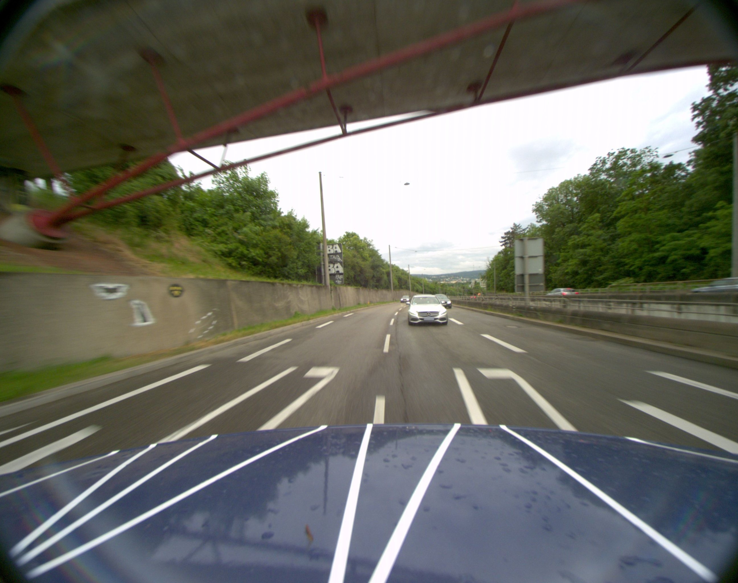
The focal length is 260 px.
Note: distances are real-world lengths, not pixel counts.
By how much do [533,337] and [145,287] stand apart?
482 inches

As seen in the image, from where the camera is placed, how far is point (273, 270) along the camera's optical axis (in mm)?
17249

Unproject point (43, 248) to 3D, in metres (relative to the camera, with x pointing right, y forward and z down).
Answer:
(-8.67, 6.88, -1.22)

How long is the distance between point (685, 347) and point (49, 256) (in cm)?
1643

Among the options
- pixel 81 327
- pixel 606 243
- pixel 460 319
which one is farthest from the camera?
pixel 606 243

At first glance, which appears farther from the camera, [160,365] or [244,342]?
[244,342]

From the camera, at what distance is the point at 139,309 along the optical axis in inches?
265

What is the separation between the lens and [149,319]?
692 cm

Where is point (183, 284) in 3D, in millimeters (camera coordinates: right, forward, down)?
(-5871, 8131, -321)

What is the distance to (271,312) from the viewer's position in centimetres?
1282

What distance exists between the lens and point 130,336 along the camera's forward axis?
6.39m

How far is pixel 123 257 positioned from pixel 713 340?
54.8 ft

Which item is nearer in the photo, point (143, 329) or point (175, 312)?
point (143, 329)

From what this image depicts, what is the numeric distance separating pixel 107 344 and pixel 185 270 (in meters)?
5.89

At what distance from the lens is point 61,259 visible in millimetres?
7256

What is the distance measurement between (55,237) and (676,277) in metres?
41.1

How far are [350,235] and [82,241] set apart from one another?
4258cm

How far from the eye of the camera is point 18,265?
6.06 metres

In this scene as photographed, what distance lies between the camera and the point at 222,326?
9477mm

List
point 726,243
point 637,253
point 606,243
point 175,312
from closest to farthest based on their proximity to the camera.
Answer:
point 175,312 < point 726,243 < point 637,253 < point 606,243

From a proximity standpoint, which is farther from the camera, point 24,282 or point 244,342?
point 244,342

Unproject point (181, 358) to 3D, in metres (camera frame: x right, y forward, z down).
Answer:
(-4.83, 6.62, 1.65)

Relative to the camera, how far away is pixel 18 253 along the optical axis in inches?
259
